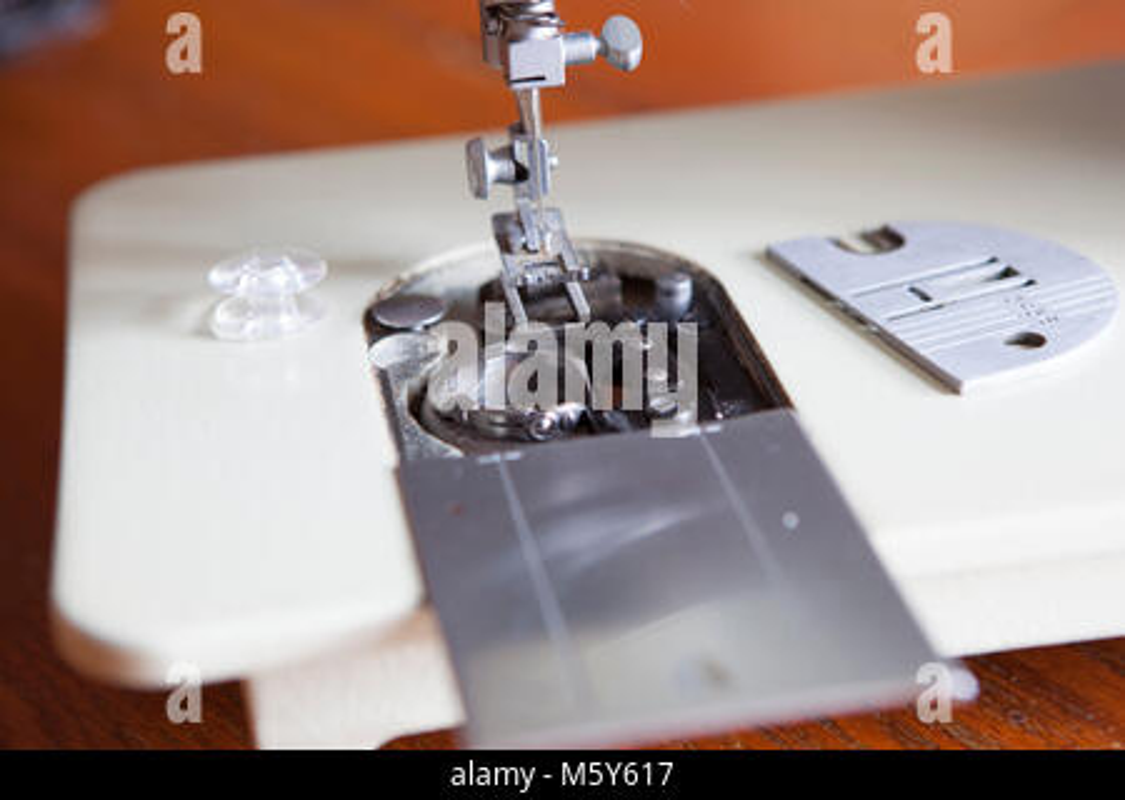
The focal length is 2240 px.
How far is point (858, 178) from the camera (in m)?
0.425
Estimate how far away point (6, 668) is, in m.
0.389
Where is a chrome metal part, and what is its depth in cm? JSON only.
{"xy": [961, 296], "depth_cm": 37.5}
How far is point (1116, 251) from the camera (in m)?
0.388
